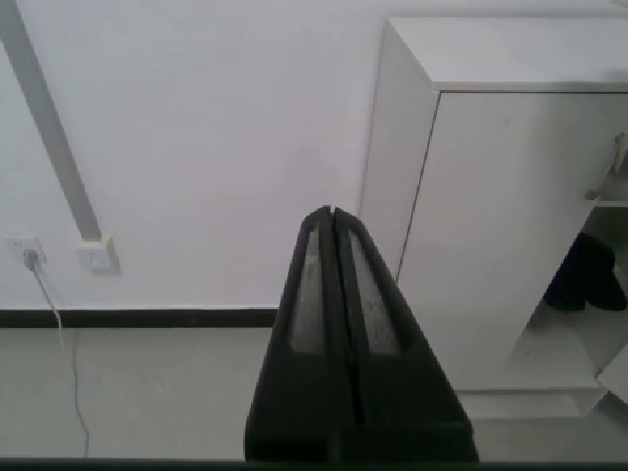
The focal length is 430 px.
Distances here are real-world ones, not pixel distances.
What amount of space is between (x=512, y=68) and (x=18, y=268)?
1120 millimetres

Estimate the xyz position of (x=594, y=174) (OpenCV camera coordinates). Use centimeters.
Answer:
(36.4, -7.9, 56.8)

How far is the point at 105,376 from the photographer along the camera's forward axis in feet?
3.508

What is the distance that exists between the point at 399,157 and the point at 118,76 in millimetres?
503

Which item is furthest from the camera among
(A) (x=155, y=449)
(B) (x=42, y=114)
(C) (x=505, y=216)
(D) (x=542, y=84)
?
(A) (x=155, y=449)

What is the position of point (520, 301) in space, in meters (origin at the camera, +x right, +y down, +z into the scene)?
(0.349, 0.113, 0.737)

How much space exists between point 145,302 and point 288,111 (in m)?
0.657

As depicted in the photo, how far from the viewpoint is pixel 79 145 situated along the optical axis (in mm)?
809

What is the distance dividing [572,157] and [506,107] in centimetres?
12.8

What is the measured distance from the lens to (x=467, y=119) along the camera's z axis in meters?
0.495

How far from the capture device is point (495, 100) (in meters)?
0.483

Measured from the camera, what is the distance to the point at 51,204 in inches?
35.31

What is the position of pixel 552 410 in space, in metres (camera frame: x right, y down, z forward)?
(0.581, 0.427, 1.054)

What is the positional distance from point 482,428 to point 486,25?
86.4 cm

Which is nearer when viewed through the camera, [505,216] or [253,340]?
[505,216]

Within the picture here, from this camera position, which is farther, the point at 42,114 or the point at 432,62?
the point at 42,114

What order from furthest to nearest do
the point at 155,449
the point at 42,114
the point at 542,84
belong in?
the point at 155,449
the point at 42,114
the point at 542,84

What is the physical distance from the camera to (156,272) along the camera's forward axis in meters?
1.048

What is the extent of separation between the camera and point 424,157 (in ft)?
1.709

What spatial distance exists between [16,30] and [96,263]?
1.669 ft

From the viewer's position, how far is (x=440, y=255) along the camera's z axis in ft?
2.093

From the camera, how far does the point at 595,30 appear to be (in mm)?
644

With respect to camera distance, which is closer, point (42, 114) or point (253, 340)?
point (42, 114)
